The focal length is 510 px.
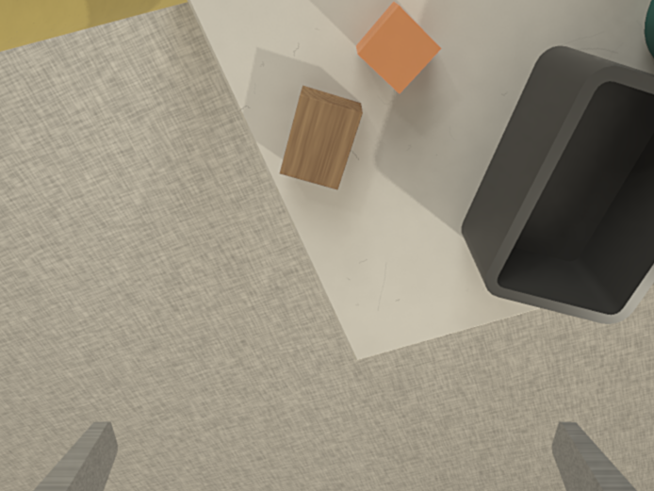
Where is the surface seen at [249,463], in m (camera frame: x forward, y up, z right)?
(1.511, -0.639, -0.228)

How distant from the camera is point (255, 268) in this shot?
1187 millimetres

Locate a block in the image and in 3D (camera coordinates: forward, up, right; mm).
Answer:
(320, 138), at (286, 60, -3)

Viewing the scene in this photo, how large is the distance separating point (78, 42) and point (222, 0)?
0.831m

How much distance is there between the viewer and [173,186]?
109.3 centimetres

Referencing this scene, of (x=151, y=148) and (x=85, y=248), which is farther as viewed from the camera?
(x=85, y=248)

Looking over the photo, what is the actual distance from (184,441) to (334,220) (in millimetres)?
1338

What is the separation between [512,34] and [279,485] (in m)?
1.550

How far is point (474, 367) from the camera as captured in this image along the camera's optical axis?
1317 mm

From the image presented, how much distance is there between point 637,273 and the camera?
28.6 centimetres

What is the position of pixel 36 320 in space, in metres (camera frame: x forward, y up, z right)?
(1.273, -0.186, -0.716)

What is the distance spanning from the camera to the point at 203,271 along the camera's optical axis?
3.919ft

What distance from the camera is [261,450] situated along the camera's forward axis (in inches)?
58.44

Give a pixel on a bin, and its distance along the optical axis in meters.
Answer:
(587,196), 0.322 meters

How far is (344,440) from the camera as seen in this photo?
1.457 m

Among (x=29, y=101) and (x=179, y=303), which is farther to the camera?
(x=179, y=303)

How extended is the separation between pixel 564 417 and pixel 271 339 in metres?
0.824

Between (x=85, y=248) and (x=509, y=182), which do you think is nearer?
(x=509, y=182)

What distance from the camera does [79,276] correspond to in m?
1.208
